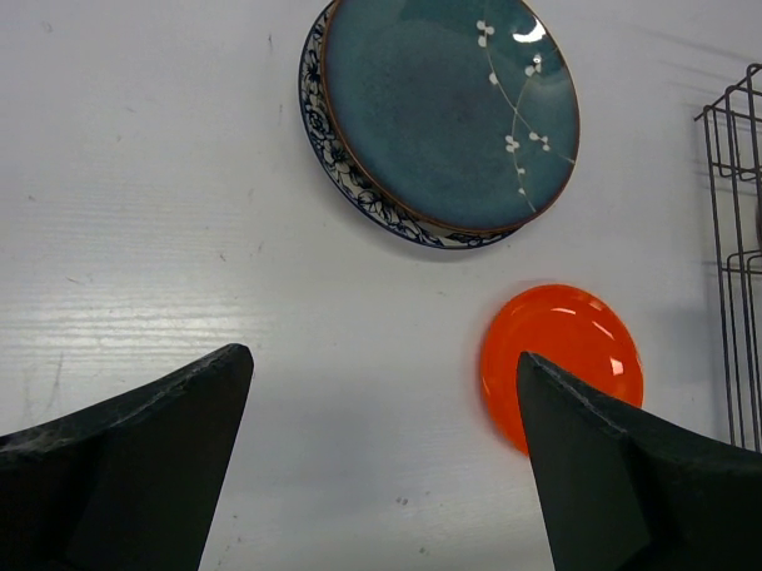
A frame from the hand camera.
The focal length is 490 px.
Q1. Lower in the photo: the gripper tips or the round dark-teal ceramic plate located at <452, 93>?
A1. The gripper tips

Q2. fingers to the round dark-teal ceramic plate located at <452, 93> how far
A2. 12 inches

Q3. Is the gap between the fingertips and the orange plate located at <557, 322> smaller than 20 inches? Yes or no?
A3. Yes

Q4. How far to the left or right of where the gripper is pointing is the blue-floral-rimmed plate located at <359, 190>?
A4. 1 inch left

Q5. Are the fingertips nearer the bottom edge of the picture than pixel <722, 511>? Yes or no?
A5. No

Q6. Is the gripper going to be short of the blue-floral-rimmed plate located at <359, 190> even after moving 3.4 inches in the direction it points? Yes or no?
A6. Yes

